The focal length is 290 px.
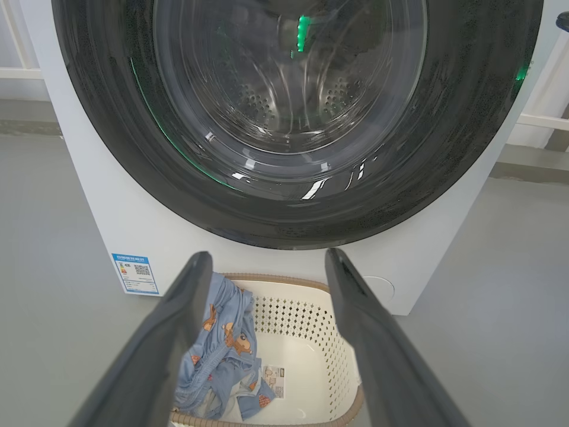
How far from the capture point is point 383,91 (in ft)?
1.173

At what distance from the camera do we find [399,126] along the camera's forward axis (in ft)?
1.153

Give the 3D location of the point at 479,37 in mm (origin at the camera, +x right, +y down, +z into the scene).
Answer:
(184, -166, 271)

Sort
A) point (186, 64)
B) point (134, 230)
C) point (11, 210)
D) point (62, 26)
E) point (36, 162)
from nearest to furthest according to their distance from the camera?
point (62, 26) < point (186, 64) < point (134, 230) < point (11, 210) < point (36, 162)

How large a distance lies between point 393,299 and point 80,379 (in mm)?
559

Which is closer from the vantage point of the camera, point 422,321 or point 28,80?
point 422,321

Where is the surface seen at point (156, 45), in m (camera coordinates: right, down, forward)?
(-0.146, -0.191, 0.320)

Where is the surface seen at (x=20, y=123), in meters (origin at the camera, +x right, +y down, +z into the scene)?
(-1.044, -0.354, 1.082)

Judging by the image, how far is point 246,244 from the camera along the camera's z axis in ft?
1.449

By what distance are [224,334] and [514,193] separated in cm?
119.9

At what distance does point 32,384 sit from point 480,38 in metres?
0.751

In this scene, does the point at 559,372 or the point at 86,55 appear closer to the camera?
the point at 86,55

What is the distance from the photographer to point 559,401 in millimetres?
505

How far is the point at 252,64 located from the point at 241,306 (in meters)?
0.344

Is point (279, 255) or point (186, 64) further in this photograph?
point (279, 255)

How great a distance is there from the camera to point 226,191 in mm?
397

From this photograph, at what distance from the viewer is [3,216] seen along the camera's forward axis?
74.5cm

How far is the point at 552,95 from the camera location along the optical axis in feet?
3.744

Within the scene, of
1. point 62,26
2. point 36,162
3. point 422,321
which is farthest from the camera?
point 36,162

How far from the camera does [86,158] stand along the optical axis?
0.398 meters

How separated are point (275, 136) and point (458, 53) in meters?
0.235

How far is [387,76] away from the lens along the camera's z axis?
34.6 centimetres

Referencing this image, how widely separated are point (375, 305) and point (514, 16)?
321 millimetres
